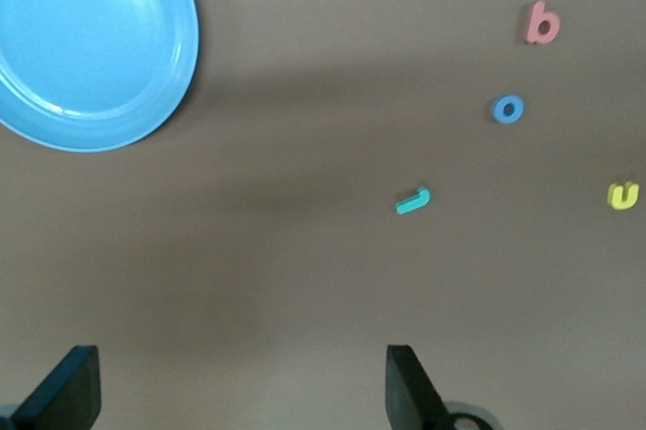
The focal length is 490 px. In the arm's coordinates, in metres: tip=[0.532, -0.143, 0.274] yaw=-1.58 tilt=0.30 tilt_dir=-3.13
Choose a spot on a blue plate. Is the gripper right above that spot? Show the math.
Blue plate: at (68, 23)
Going straight down, the gripper lands at: (260, 122)
Error right in the picture ≈ -0.150 m
Error up in the picture ≈ 0.087 m
Picture right, in the arm's axes = (cos(yaw), sin(yaw)) = (cos(-1.58), sin(-1.58)) = (-0.009, -1.000)
Picture up, in the arm's axes = (-sin(yaw), cos(yaw)) = (1.000, -0.009)
Move = error right × picture right + error up × picture up = -0.150 × (-0.009, -1.000) + 0.087 × (1.000, -0.009) = (0.088, 0.149) m
Target = tip + move = (0.532, -0.143) + (0.088, 0.149) = (0.620, 0.006) m
Distance to move = √(0.088² + 0.149²) = 0.173 m
Lined up (within 0.02 m)? 0.173 ≥ 0.02, so no
